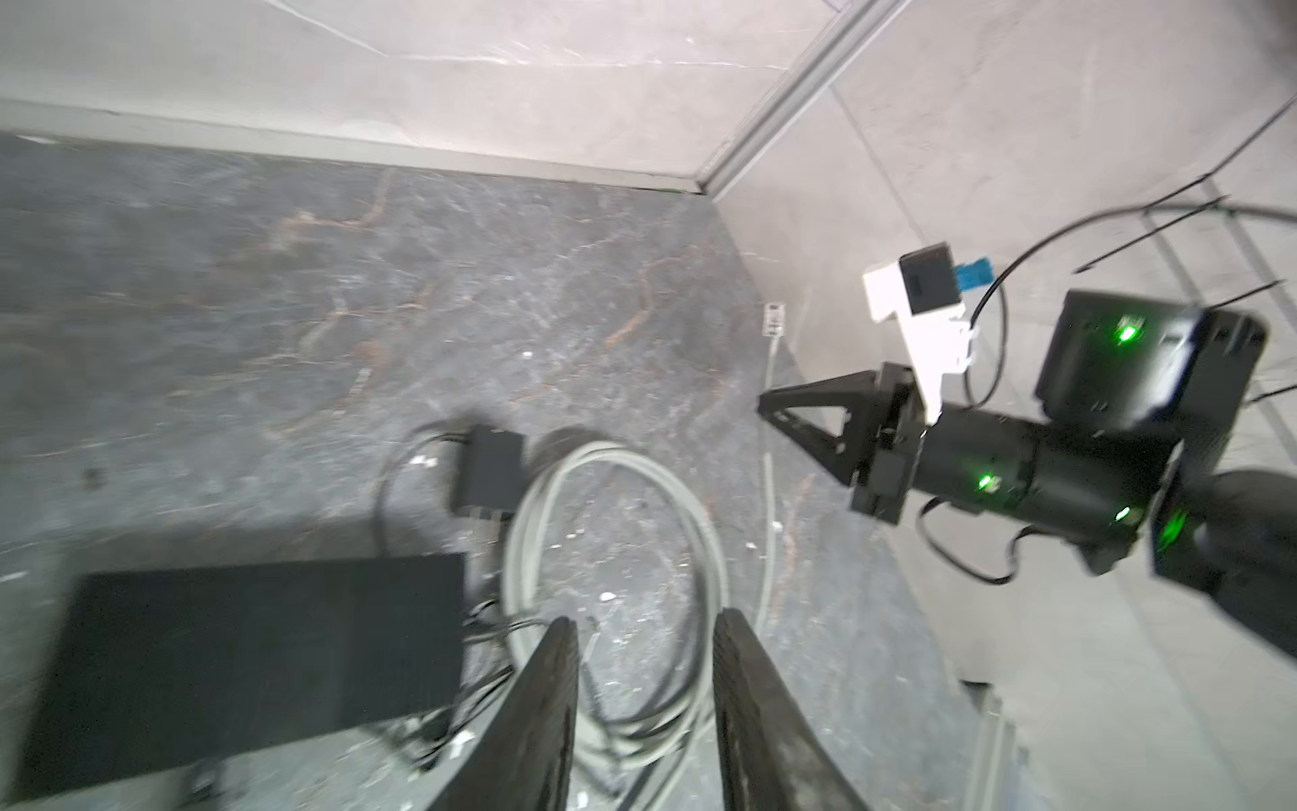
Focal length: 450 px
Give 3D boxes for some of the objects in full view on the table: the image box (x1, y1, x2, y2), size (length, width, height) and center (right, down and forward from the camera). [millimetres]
black power adapter: [451, 424, 525, 519], [51, 40, 22], [-103, 39, 291] mm

